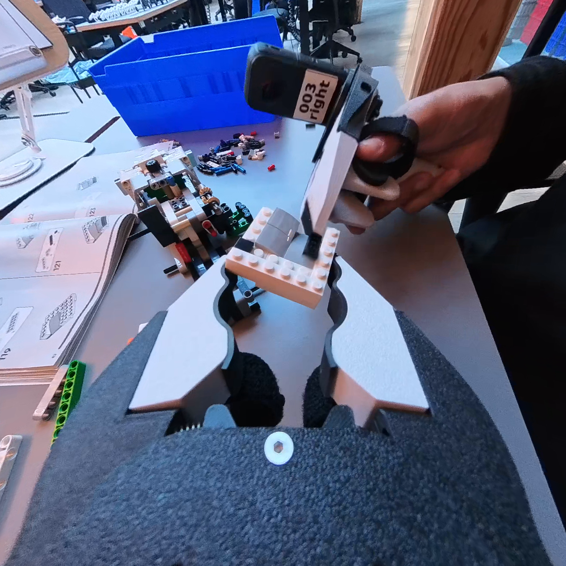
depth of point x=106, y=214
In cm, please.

30.0

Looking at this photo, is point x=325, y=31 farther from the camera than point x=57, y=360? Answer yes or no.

Yes

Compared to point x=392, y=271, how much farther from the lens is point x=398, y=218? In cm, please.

3.7

